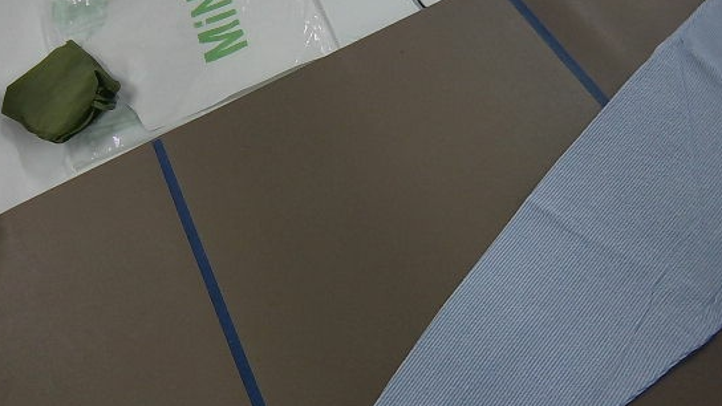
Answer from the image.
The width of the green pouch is 11.8 cm.
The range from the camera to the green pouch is 75.0 cm.
